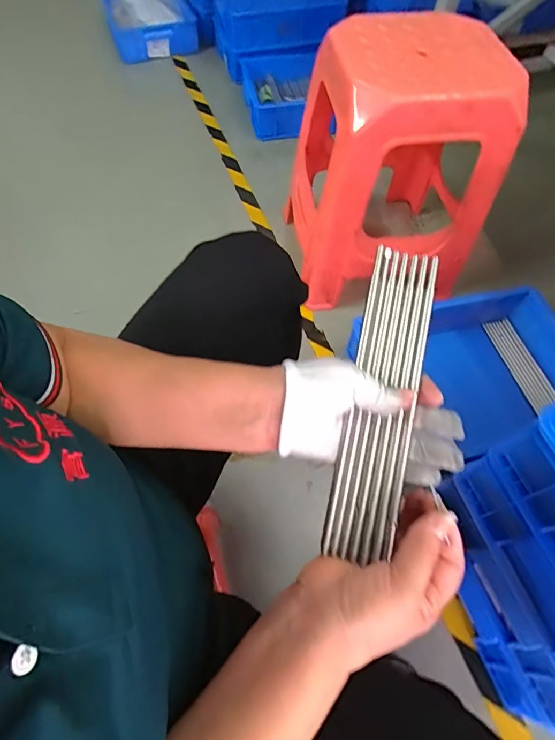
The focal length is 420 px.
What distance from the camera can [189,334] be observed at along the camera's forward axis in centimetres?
47.0

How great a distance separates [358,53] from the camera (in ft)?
2.194

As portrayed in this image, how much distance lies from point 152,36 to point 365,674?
182.8 centimetres

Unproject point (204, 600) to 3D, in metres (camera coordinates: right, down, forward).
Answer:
(-0.063, 0.197, 0.367)

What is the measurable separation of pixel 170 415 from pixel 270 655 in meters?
0.174

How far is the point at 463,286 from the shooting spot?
1028 mm

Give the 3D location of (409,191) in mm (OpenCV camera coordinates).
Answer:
(344, -469, 1082)

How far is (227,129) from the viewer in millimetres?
1292

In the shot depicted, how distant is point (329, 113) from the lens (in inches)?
33.65

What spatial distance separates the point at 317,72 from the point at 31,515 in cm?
89.2

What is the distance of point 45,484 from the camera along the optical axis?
0.196m

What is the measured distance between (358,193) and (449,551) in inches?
23.60

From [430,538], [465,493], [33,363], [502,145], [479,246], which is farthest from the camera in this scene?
[479,246]

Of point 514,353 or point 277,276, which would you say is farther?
point 514,353

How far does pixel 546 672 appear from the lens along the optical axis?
1.770 feet

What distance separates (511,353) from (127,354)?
86.1 centimetres

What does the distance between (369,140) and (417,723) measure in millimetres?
694

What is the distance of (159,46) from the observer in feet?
4.748

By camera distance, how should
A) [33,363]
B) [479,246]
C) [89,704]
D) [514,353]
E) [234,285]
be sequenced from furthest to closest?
[479,246] → [514,353] → [234,285] → [33,363] → [89,704]

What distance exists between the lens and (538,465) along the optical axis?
0.439 m

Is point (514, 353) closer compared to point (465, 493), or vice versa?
point (465, 493)

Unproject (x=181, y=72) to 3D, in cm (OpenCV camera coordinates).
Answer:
(-33.9, -105.2, 138.7)
